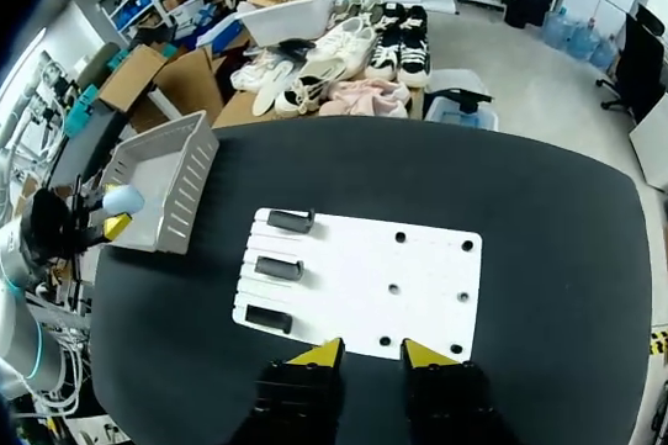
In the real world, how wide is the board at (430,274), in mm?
160 mm

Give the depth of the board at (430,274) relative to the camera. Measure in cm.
29 cm

